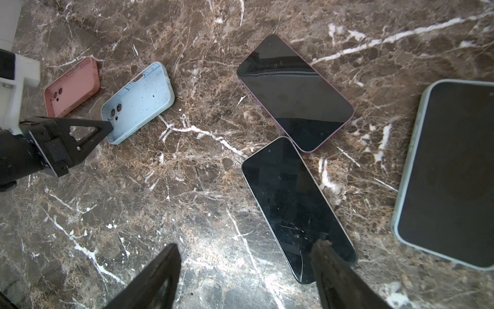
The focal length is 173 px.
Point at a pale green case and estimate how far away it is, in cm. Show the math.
Position in the image: (449, 171)
Edge pixels: (442, 79), (442, 257)
Size in the image = 257 - 79 = 178 px
Real size ≈ 15.3 cm
Distance from the camera = focal length · real size / size in the image = 173 · 15.3 / 178 = 14.9 cm
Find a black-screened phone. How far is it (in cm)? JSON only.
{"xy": [296, 203], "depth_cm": 19.4}
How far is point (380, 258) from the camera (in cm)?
17.4
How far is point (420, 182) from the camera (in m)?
0.16
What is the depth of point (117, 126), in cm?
30.6
